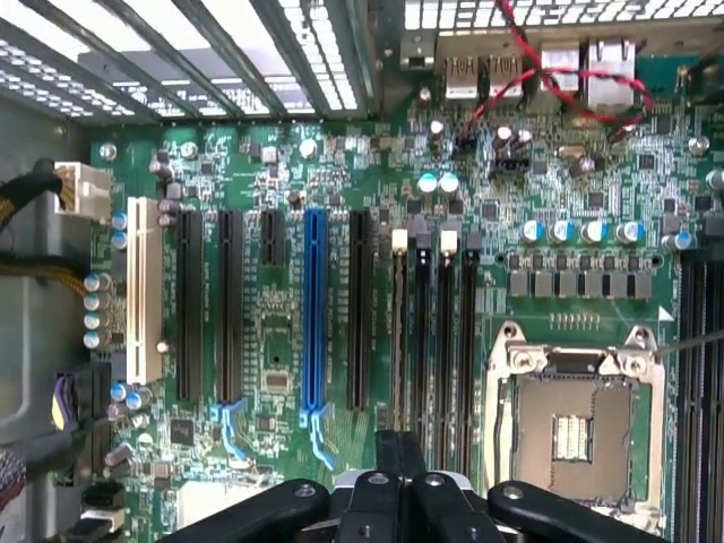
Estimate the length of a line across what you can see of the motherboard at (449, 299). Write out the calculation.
Real size ≈ 27.0 cm
Opposite edges: (89, 303), (678, 297)
Size in pixels = √((678 − 89)² + (303 − 297)²) = 589 px
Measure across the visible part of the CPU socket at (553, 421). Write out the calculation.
Real size ≈ 7.8 cm
Opposite edges: (484, 419), (662, 425)
Size in pixels = √((662 − 484)² + (425 − 419)²) = 178 px
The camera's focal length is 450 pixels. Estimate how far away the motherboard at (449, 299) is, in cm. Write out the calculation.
Depth = focal length × real size ÷ size in pixels = 450 × 27.0 ÷ 589 = 20.6 cm
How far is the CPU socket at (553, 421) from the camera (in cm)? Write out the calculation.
Depth = focal length × real size ÷ size in pixels = 450 × 7.8 ÷ 178 = 19.7 cm
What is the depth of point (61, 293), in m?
0.21
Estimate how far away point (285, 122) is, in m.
0.21
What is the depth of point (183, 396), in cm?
20.7
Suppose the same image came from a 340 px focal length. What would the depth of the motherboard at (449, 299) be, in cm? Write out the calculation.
Depth = focal length × real size ÷ size in pixels = 340 × 27.0 ÷ 589 = 15.6 cm
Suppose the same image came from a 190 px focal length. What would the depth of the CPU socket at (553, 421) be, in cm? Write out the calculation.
Depth = focal length × real size ÷ size in pixels = 190 × 7.8 ÷ 178 = 8.3 cm
